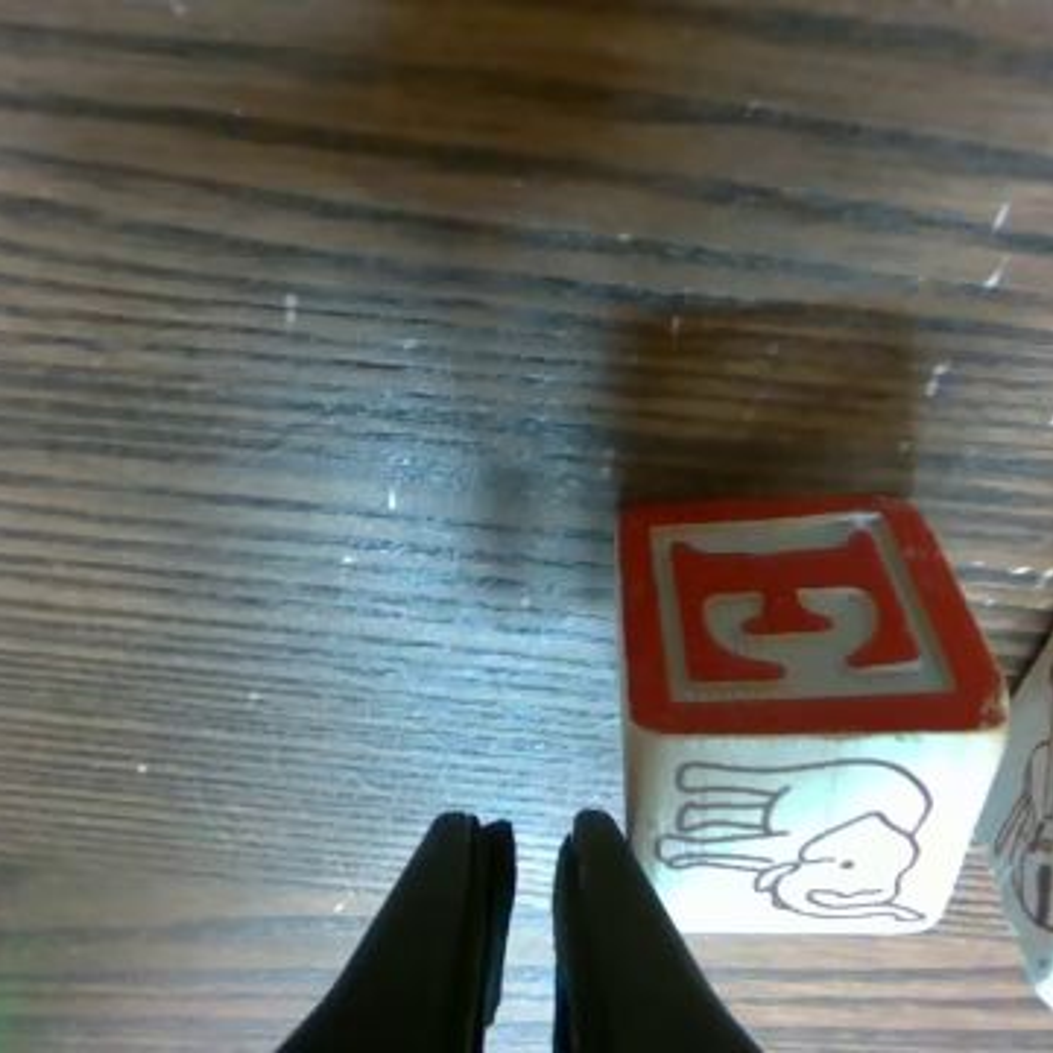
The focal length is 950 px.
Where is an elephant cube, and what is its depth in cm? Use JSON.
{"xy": [811, 688], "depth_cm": 8.1}
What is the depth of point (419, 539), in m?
0.103
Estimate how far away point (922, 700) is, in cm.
7.9
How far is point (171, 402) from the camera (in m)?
0.093
